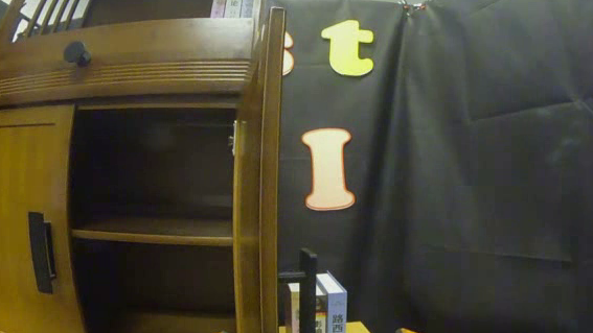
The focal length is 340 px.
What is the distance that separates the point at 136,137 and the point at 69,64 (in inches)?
12.99

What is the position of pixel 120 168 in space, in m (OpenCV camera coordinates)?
(-0.431, 0.000, 0.742)

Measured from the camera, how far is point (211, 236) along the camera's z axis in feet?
1.488

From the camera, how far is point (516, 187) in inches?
24.04

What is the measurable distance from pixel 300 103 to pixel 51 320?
1.068 meters

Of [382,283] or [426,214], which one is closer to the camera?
[426,214]

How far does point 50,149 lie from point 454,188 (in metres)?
0.891

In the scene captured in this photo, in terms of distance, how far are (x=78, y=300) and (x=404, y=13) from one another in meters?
1.520

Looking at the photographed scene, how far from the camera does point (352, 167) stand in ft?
3.862

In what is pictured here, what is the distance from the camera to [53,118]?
432 millimetres

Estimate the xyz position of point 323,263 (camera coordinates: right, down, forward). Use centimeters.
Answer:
(9.5, 39.0, 113.6)

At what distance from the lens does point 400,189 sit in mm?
1078

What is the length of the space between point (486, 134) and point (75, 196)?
0.880 m

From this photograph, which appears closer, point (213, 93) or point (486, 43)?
point (213, 93)

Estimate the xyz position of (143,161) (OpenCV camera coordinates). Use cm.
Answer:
(-37.0, -1.8, 75.1)

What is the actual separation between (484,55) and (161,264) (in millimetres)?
1048

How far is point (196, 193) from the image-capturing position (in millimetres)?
766

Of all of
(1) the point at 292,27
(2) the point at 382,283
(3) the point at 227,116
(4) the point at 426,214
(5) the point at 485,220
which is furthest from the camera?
(1) the point at 292,27

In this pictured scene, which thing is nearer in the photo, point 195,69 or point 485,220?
point 195,69

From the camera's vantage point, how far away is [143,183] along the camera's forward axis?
74.9 centimetres

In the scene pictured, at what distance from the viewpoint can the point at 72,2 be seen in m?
0.713

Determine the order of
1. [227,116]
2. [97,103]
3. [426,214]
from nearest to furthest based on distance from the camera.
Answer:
[97,103] → [227,116] → [426,214]

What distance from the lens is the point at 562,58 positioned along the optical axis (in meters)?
0.510
